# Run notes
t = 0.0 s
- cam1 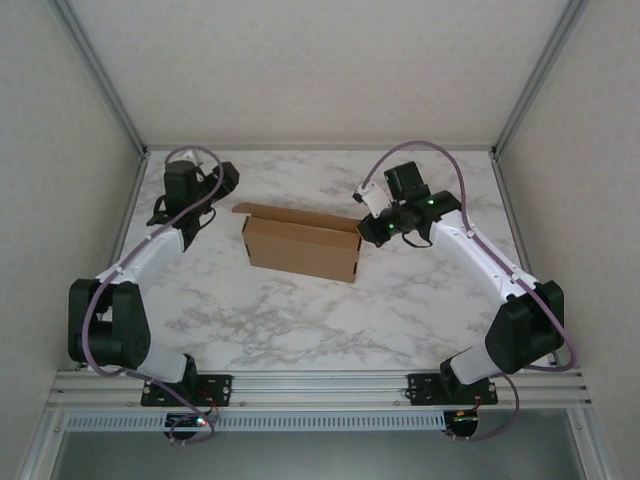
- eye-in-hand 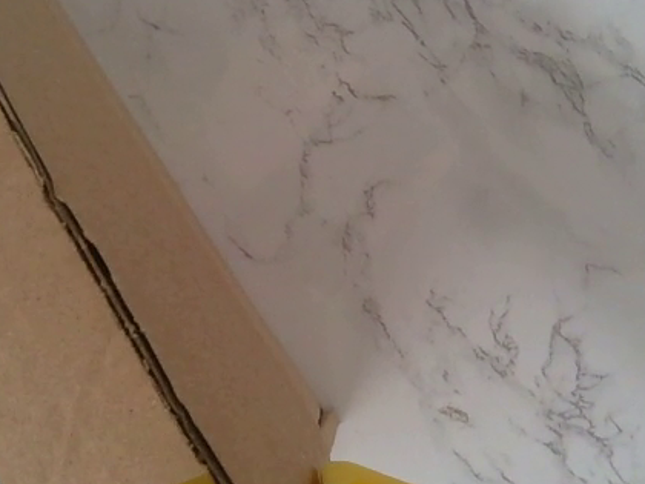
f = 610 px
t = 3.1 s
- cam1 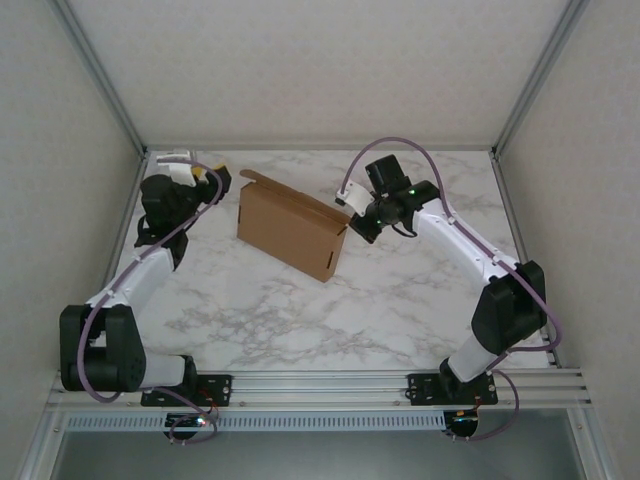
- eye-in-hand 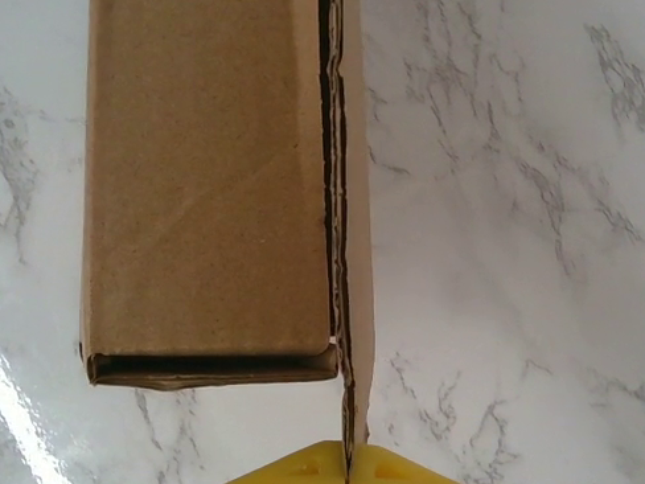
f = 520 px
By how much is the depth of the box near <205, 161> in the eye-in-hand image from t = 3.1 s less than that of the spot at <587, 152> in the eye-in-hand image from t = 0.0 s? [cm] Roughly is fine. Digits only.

19

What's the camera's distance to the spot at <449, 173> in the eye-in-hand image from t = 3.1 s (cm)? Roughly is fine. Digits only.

27

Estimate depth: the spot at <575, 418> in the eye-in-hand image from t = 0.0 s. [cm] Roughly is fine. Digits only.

26

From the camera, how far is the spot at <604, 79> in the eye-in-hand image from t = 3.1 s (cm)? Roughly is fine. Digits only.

29

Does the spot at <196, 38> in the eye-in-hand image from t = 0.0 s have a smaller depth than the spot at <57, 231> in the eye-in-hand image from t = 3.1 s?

no

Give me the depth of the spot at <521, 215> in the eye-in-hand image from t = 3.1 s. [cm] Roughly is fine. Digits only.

27

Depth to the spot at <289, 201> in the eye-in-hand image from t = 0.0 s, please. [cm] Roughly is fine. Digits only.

28

